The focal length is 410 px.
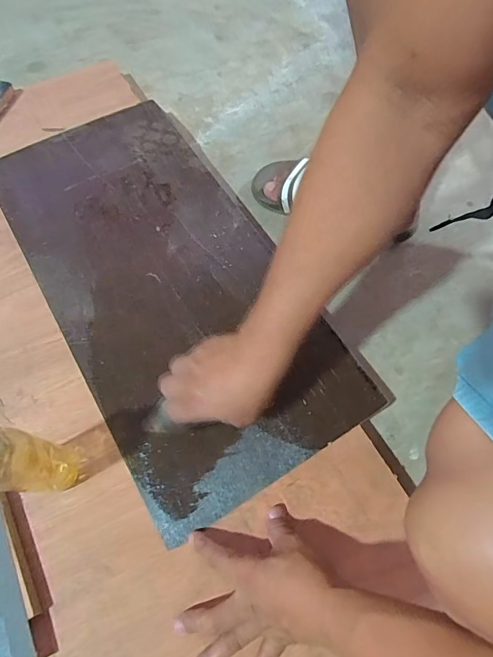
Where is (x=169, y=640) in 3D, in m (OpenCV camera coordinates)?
(-0.076, 0.305, 0.401)

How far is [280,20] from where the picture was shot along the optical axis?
88.3cm

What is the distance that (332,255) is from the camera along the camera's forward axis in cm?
32.6

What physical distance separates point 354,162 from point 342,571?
39.9 centimetres

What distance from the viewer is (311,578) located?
14.13 inches

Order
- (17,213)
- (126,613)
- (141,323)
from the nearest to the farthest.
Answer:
1. (126,613)
2. (141,323)
3. (17,213)

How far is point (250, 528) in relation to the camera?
44.4 cm

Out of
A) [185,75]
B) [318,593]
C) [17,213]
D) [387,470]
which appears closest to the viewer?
[318,593]

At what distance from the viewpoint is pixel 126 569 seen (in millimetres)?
425

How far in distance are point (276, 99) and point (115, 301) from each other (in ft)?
1.728

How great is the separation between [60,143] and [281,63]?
0.479m

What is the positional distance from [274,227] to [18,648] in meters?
0.603

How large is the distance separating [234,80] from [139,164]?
31.1 cm

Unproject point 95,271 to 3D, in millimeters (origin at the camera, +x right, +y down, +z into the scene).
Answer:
(-214, -82, 566)

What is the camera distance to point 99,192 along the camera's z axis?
62.0 centimetres

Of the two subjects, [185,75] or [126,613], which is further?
[185,75]

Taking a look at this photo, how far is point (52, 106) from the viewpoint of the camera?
0.693 meters

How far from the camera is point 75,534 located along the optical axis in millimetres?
438

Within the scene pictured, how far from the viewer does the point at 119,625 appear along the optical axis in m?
0.404

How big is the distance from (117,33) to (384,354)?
870mm

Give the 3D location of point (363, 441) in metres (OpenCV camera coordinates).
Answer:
(0.138, 0.133, 0.487)

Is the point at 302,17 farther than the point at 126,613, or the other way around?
the point at 302,17
